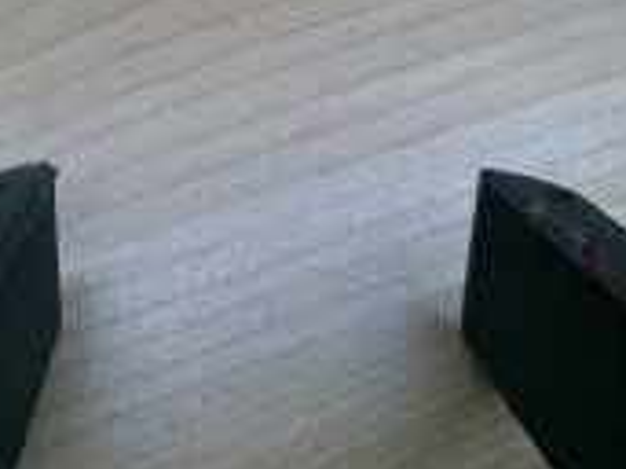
Under 100 millimetres from the camera, the spot at pixel column 561, row 203?
Answer: yes
Under 30 millimetres from the camera, the spot at pixel column 616, row 390?
Answer: no
Under 110 millimetres from the camera, the spot at pixel column 624, row 148?
Answer: no
Under 80 millimetres from the camera, the spot at pixel column 133, row 53?
Answer: no
